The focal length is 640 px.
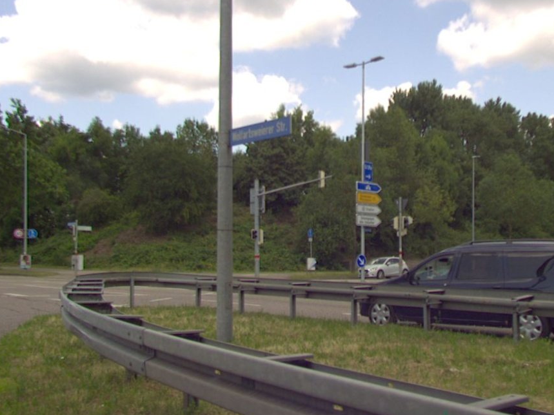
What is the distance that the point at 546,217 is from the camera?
199 feet

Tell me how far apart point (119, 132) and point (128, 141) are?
84.8 inches

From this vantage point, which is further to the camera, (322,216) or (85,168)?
(85,168)

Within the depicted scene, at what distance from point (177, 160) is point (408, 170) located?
950 inches

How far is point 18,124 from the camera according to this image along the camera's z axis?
4930 centimetres

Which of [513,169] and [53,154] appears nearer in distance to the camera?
[513,169]

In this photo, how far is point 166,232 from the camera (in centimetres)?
5604

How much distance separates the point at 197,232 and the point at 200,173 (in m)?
5.02

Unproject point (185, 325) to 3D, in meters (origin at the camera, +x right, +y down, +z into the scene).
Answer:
(-1.45, 1.83, 10.32)

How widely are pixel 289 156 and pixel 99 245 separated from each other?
63.0 ft

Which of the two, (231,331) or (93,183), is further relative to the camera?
(93,183)

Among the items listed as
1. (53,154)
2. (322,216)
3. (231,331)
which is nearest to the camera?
(231,331)

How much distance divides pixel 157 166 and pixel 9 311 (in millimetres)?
39298

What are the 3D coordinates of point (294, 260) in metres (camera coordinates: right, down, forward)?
(1.56, 4.38, 54.56)

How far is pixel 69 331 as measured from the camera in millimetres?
9604

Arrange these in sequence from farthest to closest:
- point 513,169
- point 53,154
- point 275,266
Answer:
1. point 53,154
2. point 513,169
3. point 275,266

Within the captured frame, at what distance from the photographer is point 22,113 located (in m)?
49.3

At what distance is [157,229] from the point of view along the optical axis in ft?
179

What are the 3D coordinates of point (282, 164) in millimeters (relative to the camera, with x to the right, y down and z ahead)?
(553, -4037, 62028)

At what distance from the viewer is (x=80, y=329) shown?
9691mm

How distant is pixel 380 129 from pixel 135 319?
5679 cm

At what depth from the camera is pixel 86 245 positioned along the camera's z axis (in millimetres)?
58170

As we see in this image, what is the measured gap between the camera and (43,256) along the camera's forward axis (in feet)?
195
